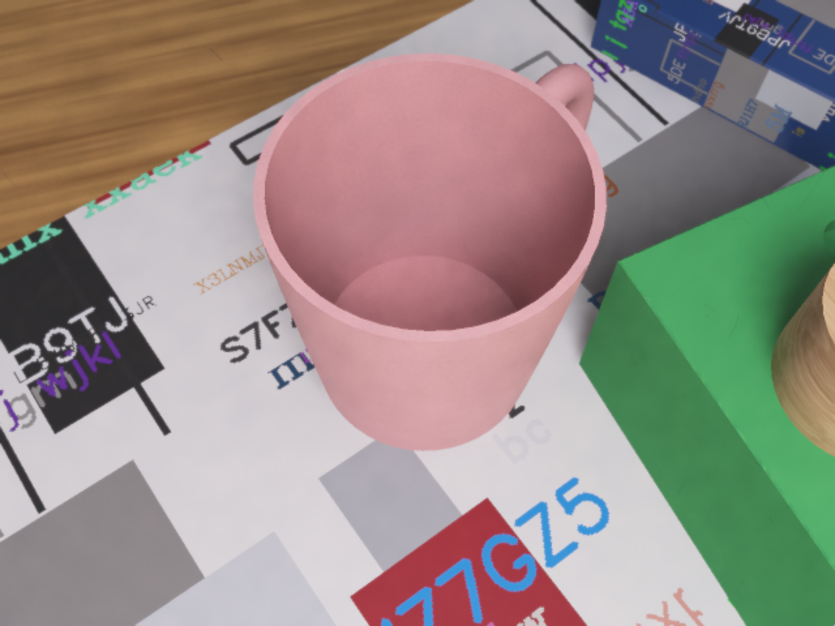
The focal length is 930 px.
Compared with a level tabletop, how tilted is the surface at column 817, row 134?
90 degrees.

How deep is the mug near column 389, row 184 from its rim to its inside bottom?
82 millimetres.

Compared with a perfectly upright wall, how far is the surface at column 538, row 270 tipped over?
5 degrees.

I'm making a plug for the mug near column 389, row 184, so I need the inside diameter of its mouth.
77 millimetres.

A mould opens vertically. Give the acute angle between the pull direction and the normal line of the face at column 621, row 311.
90 degrees.

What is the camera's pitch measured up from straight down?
28 degrees.

